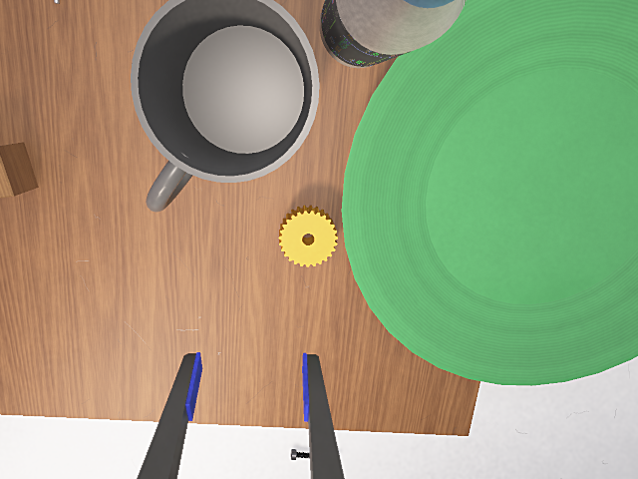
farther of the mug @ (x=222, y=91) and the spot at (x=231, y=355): the spot at (x=231, y=355)
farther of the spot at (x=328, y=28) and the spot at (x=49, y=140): the spot at (x=49, y=140)
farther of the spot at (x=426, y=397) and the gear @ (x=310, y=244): the spot at (x=426, y=397)
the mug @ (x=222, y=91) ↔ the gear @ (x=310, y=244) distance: 4.3 in
